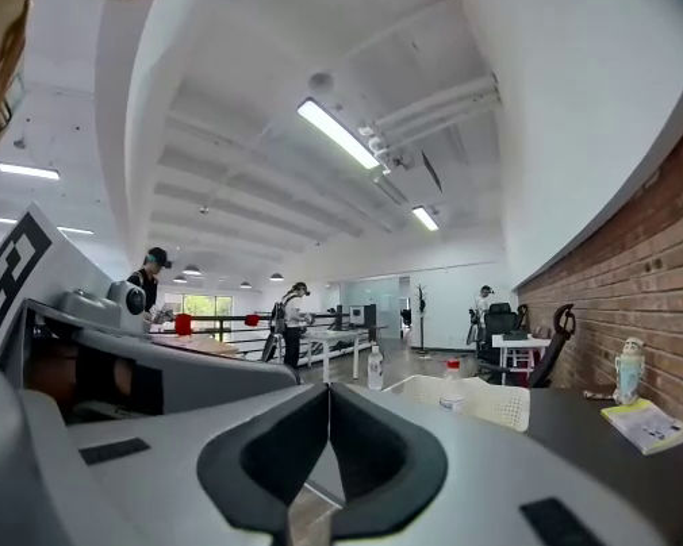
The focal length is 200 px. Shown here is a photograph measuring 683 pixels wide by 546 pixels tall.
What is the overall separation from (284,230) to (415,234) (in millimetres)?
3772

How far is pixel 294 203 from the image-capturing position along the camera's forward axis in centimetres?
462.9

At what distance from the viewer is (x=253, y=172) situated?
344.9 cm

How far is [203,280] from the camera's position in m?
5.69

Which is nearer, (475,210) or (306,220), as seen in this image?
(475,210)

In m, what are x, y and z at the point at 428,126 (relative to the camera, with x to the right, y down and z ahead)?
(0.853, -1.435, 1.699)

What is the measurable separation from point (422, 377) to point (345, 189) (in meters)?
3.96

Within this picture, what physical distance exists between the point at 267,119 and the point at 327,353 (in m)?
3.21

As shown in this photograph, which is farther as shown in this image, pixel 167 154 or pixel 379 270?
pixel 379 270

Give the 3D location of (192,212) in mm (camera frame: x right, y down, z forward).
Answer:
(-3732, -1568, 4360)

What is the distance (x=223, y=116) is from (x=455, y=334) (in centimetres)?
603.8

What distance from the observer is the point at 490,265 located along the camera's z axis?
4.24m

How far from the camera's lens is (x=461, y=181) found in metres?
3.13

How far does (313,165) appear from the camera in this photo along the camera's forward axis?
10.673 feet

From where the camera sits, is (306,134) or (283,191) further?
(283,191)

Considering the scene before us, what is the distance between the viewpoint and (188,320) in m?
2.37

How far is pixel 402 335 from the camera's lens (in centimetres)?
550.0

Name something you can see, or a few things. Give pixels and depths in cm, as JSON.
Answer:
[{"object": "bottle", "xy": [451, 385], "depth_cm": 46.0}]
